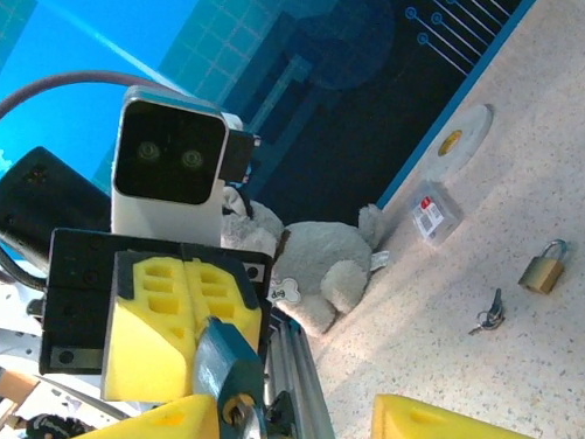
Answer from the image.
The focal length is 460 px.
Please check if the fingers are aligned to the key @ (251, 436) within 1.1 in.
yes

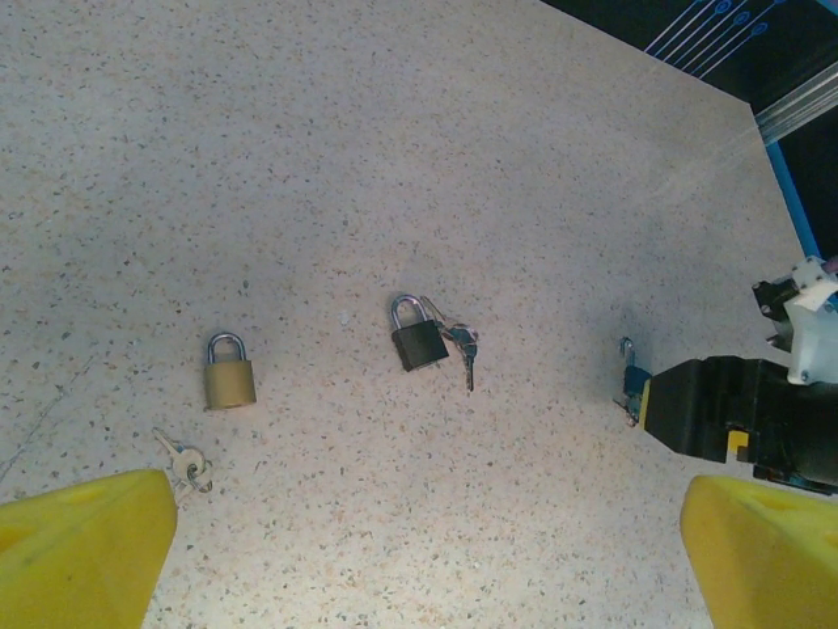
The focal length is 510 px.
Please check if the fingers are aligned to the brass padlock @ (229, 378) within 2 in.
no

